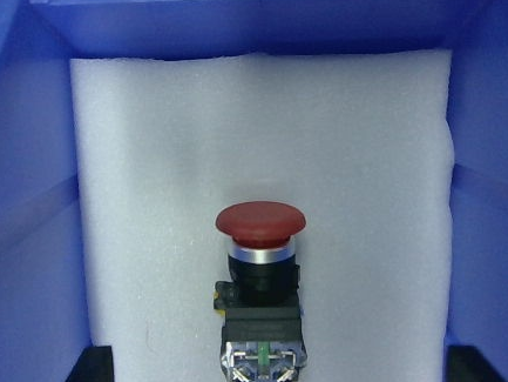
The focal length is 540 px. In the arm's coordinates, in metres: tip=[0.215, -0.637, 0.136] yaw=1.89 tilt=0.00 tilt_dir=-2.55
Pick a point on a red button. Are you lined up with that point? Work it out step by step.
Red button: pixel (256, 223)
Spot straight below the gripper: (273, 281)
Gap right in the picture: about -0.007 m
Gap up in the picture: about 0.026 m
Picture right, in the arm's axes = (cos(yaw), sin(yaw)) = (cos(1.89), sin(1.89)) = (-0.314, 0.949)
Picture up, in the arm's axes = (-sin(yaw), cos(yaw)) = (-0.949, -0.314)
Move = gap right * picture right + gap up * picture up = -0.007 * (-0.314, 0.949) + 0.026 * (-0.949, -0.314) = (-0.022, -0.015) m
New position = tip + move = (0.215, -0.637) + (-0.022, -0.015) = (0.193, -0.652) m
Distance to move = sqrt((-0.022)^2 + (-0.015)^2) = 0.027 m
Lined up (within 0.02 m)? 0.027 >= 0.02, so no
